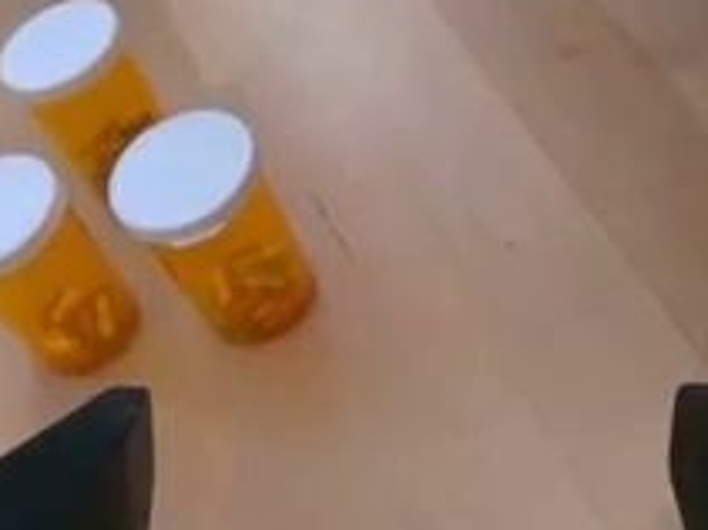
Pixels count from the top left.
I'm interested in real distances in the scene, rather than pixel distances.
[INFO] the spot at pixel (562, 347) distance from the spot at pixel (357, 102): 14.2 cm
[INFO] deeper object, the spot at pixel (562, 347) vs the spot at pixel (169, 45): The spot at pixel (169, 45)
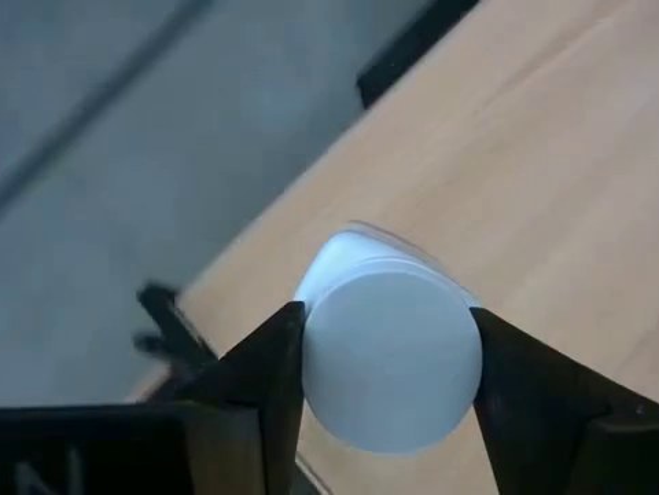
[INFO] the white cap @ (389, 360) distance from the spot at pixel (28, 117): 159.5 cm
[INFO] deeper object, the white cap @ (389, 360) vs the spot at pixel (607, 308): The spot at pixel (607, 308)
